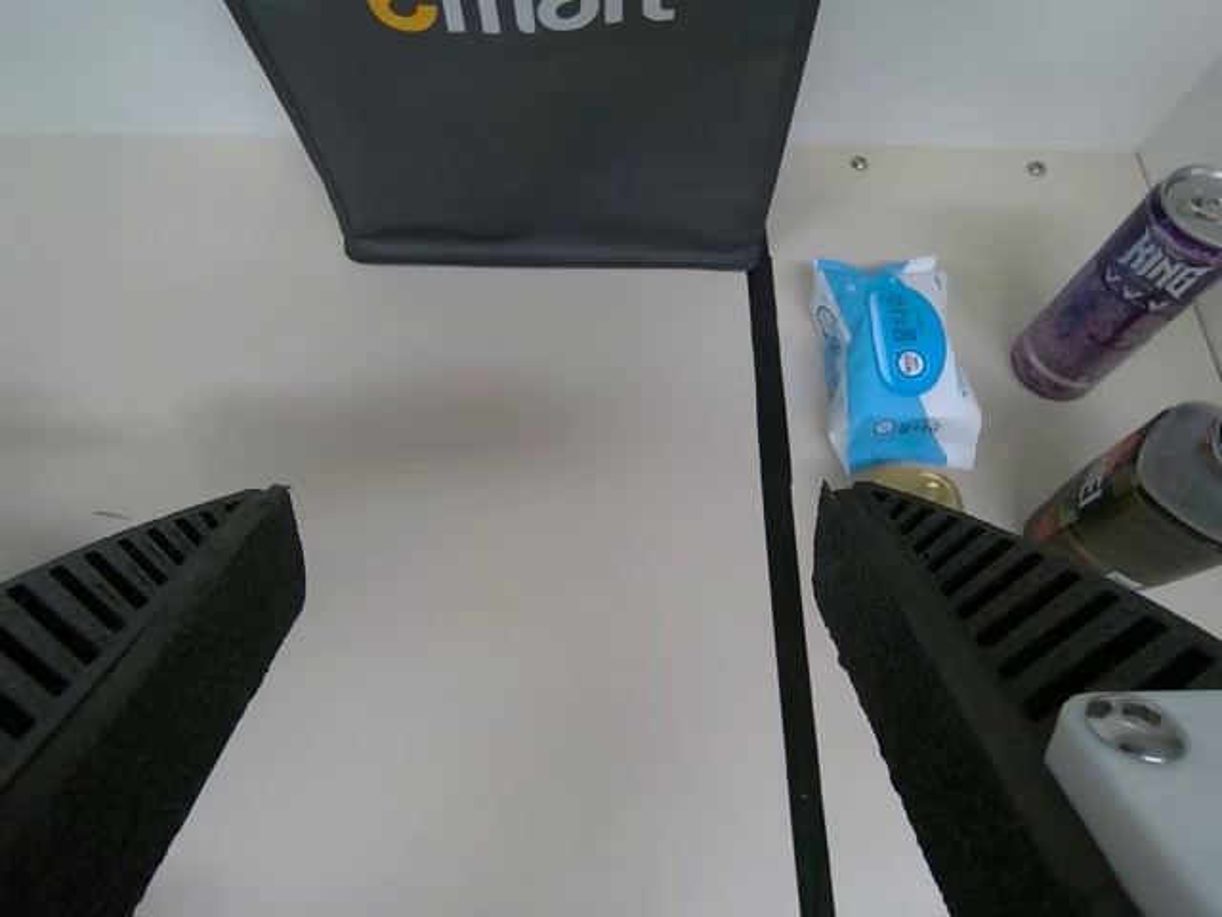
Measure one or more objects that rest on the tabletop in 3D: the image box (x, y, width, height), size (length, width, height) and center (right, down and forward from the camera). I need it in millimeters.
blue wet wipes pack: [811, 258, 170, 214]; [133, 87, 60]; [178, -60, 477] mm

